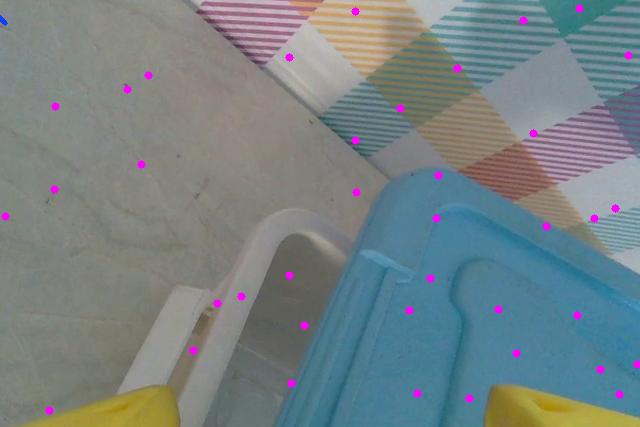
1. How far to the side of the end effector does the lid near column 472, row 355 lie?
Right: 5.9cm
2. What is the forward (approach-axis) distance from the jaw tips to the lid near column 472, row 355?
6.6cm
